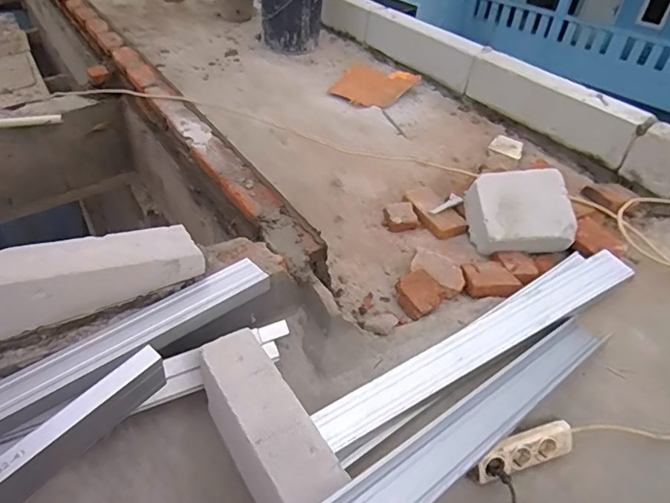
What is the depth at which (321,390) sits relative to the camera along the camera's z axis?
0.987 m

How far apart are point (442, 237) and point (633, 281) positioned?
0.445 meters

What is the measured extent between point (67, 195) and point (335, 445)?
172.2 centimetres

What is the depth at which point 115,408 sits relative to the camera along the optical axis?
2.256 feet

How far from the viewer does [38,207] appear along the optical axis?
1.925 m

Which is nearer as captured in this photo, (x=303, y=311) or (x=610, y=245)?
(x=303, y=311)

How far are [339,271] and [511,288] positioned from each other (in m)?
0.388

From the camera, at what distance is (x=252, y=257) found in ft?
3.352

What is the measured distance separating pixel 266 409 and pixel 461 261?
2.356 feet

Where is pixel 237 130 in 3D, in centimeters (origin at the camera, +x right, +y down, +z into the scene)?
(-34.5, -42.4, 168.2)

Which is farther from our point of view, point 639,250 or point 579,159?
point 579,159

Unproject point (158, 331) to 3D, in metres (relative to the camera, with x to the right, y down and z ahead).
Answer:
(-0.298, 0.133, 0.802)

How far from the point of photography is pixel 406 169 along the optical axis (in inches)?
62.44

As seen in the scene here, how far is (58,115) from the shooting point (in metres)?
1.696

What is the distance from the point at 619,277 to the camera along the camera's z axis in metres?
1.231

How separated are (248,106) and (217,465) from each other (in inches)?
53.26

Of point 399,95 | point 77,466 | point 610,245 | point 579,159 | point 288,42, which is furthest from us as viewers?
point 288,42

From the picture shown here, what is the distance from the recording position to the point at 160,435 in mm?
878

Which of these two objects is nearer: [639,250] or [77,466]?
[77,466]

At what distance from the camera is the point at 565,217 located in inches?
50.73

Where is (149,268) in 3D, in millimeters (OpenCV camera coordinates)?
(-332, 30, 840)

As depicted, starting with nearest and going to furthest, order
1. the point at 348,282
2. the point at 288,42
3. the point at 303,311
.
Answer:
the point at 303,311
the point at 348,282
the point at 288,42

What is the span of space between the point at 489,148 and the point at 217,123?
906 millimetres
